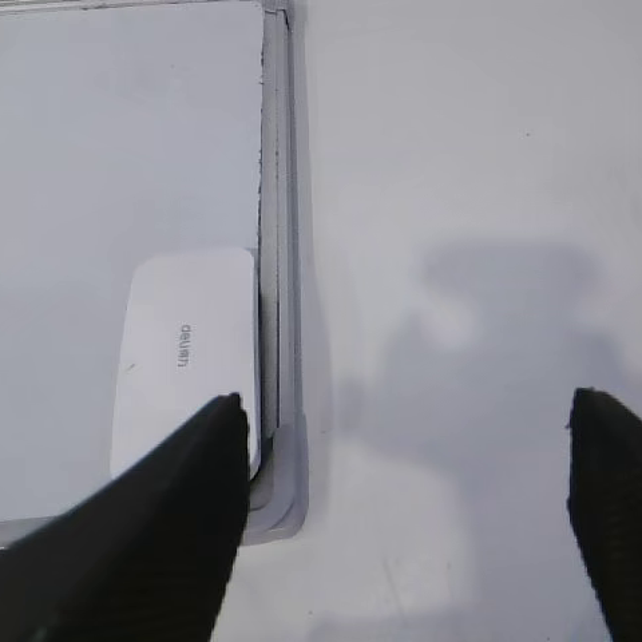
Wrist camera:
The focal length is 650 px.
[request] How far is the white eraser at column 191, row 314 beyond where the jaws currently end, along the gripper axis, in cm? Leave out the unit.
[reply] 19.2
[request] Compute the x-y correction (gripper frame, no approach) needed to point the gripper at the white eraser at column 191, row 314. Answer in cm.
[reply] 10.2 to the left, 6.8 down
